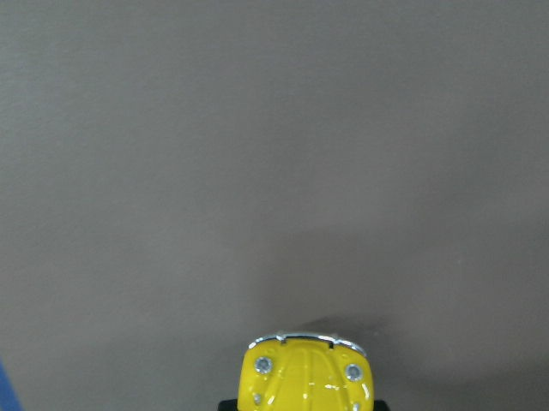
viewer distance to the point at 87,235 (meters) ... 0.177
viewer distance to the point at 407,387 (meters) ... 0.190
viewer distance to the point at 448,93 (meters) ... 0.167
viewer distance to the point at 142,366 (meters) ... 0.188
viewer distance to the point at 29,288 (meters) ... 0.181
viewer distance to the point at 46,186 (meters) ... 0.173
